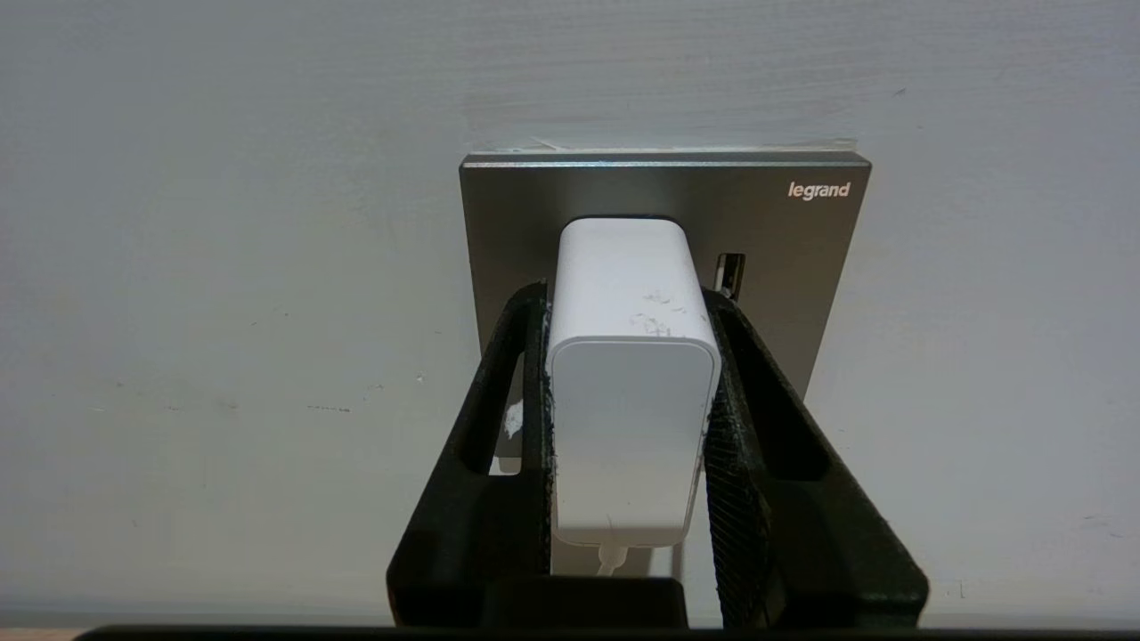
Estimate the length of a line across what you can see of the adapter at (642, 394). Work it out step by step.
True size ≈ 2.8 cm
Edges: (551, 394), (714, 394)
Size in pixels = 714 - 551 = 163 px
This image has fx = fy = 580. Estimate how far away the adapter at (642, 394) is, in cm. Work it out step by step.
Depth = focal length × true size / size in pixels = 580 × 2.8 / 163 = 10.0 cm
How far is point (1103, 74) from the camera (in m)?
0.13
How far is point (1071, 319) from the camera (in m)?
0.17
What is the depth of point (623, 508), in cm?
11.6
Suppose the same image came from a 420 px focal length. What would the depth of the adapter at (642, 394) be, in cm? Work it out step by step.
Depth = focal length × true size / size in pixels = 420 × 2.8 / 163 = 7.2 cm
